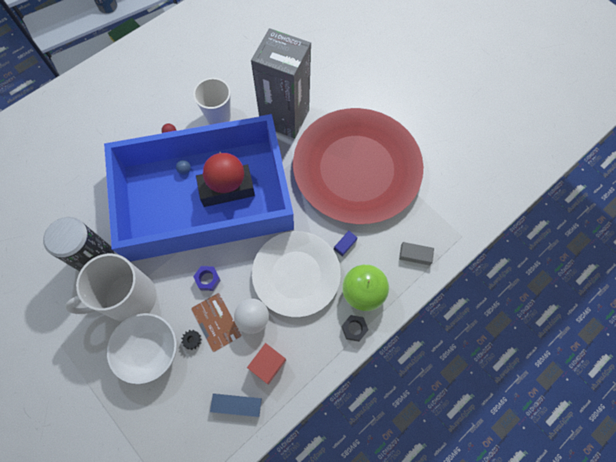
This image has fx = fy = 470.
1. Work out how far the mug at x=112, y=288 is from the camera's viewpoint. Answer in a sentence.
The mug at x=112, y=288 appears at a camera distance of 80.8 cm.
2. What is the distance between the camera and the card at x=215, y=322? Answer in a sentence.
The distance from the camera to the card at x=215, y=322 is 79.4 cm.
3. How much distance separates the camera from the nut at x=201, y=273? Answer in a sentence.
The depth of the nut at x=201, y=273 is 80.9 cm.
